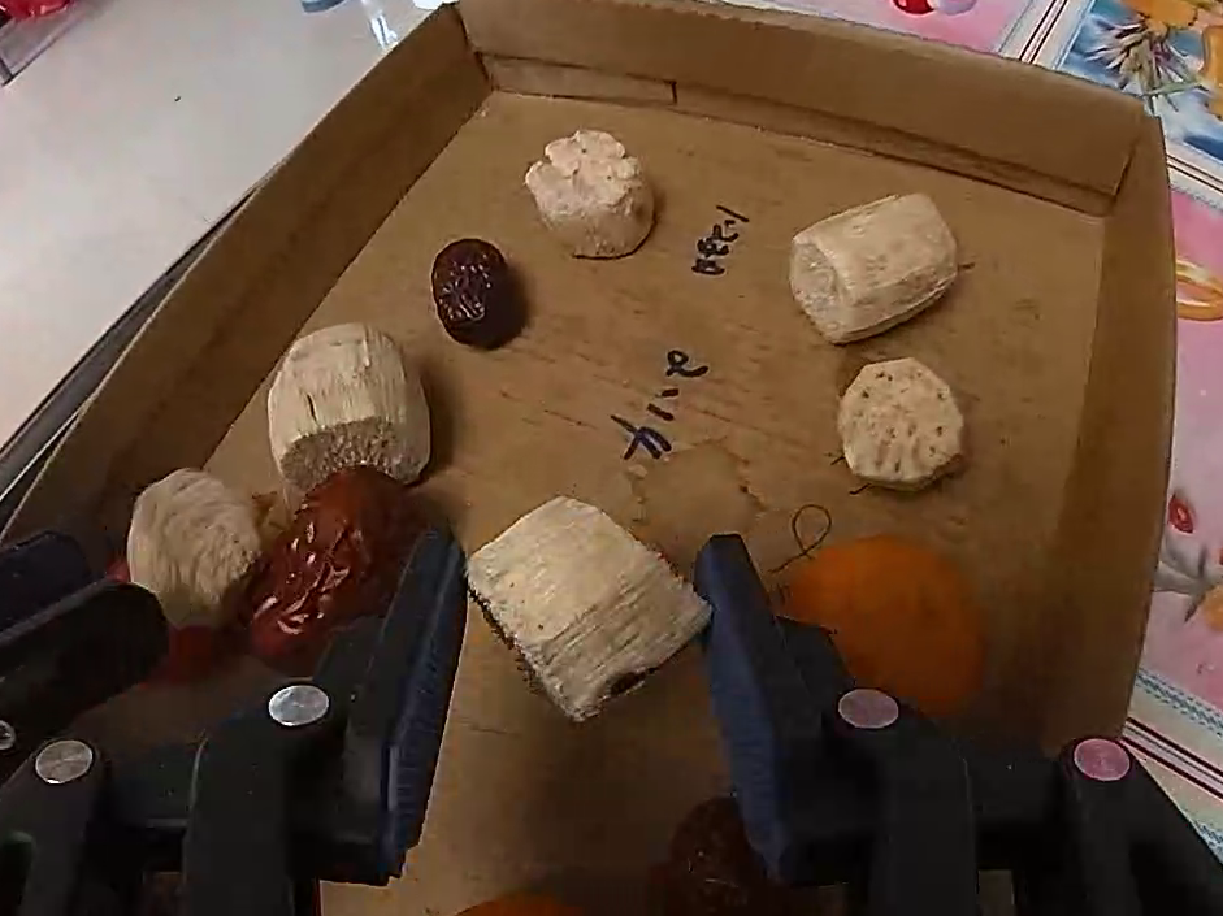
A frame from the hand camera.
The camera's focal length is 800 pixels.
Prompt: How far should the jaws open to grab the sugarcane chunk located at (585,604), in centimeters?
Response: 2.4 centimeters

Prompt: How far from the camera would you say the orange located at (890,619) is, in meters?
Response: 0.108 meters

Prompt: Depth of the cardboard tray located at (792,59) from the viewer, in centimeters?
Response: 19.1 centimeters

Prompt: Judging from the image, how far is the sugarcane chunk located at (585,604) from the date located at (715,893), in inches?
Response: 2.0 inches

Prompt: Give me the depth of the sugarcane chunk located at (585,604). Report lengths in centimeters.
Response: 10.3 centimeters

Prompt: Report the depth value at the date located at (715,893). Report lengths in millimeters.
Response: 98 millimeters

